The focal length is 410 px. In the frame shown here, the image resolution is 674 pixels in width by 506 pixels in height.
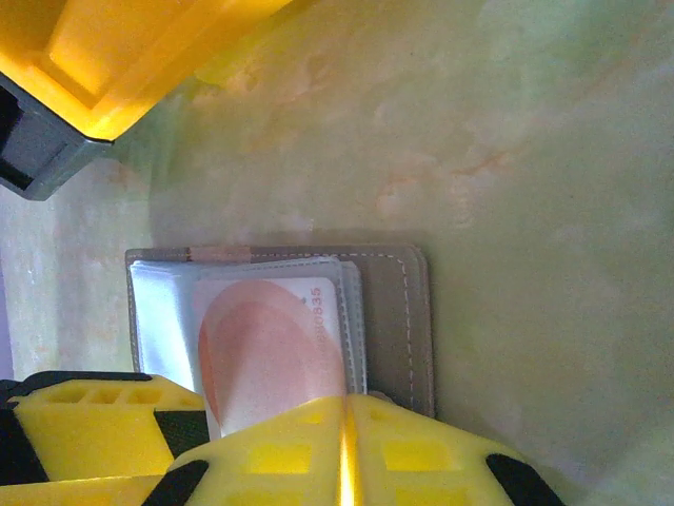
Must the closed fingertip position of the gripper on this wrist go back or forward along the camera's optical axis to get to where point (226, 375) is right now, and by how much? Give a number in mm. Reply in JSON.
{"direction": "forward", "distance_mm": 30}

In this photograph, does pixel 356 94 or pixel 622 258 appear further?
pixel 356 94

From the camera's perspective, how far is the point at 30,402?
124 millimetres

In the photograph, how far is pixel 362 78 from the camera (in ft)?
0.317

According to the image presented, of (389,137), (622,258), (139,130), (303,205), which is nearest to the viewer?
(622,258)

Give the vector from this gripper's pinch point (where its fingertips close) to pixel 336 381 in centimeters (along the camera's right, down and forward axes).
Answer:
(-0.3, -0.6, 0.7)

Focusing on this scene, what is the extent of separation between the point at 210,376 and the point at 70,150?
0.100 meters

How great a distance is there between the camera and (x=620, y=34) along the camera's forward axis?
0.203 feet

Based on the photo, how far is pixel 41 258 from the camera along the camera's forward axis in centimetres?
35.2

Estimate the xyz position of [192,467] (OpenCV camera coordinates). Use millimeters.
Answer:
(-23, 33, 62)

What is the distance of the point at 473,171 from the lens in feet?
0.262

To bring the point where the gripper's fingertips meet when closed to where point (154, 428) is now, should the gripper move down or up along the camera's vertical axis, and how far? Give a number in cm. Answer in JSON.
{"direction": "down", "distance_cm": 1.9}

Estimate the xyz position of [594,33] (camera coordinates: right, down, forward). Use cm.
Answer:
(4.0, -3.5, 6.4)

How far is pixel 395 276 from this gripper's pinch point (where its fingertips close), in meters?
0.033

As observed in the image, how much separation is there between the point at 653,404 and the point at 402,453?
40 mm

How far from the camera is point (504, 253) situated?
0.252ft

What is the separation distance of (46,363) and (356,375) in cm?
39.6

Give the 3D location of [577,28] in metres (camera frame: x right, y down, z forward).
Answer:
(0.038, -0.036, 0.066)

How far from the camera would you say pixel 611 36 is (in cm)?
6.3

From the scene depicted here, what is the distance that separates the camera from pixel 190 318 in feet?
0.463

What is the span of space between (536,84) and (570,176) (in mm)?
17

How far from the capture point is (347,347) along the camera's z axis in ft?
0.324

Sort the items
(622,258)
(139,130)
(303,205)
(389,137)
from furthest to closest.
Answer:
(139,130) → (303,205) → (389,137) → (622,258)

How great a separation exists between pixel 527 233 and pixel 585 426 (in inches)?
1.36

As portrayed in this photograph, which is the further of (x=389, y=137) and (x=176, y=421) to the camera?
(x=176, y=421)

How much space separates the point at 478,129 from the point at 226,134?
0.090 m

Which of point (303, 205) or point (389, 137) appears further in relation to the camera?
point (303, 205)
